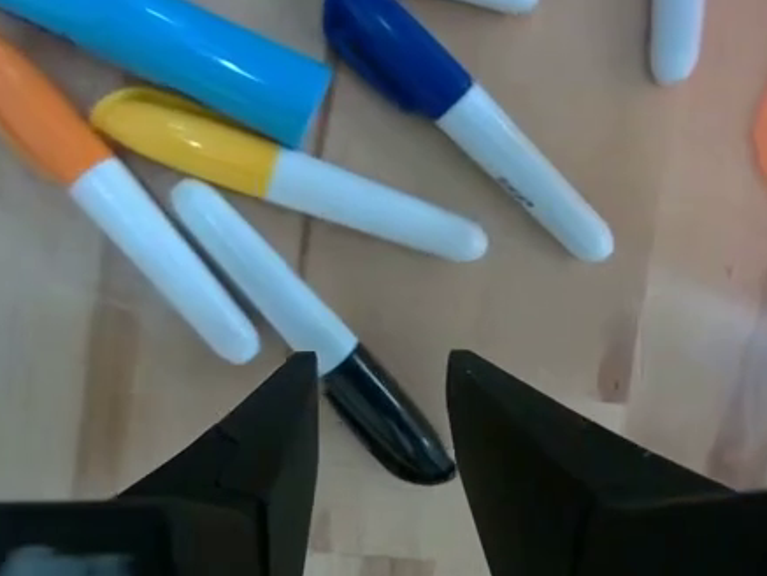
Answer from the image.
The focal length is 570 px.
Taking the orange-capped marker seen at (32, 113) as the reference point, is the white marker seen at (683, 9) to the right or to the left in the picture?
right
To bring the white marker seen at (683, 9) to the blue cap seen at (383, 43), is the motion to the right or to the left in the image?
left
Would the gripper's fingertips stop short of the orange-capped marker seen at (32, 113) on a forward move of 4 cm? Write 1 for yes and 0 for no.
0
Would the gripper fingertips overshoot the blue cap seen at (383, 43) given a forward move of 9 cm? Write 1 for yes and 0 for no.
1
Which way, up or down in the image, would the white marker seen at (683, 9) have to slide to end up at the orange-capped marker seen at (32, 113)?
down
